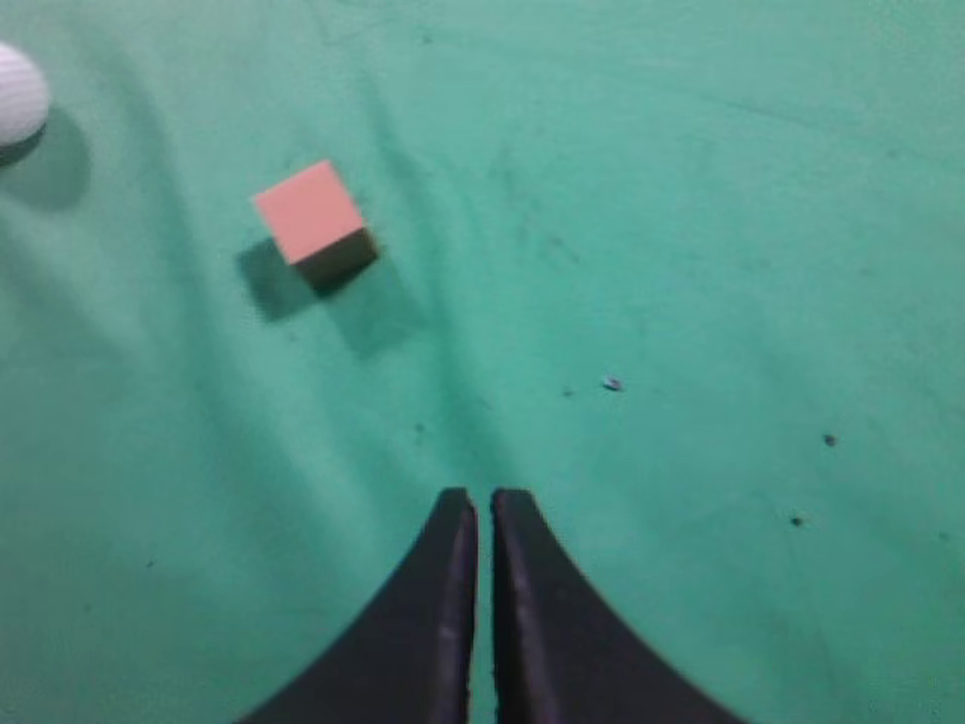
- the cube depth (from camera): 26.8cm
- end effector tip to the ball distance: 27.1cm
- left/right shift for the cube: 5.7cm to the left
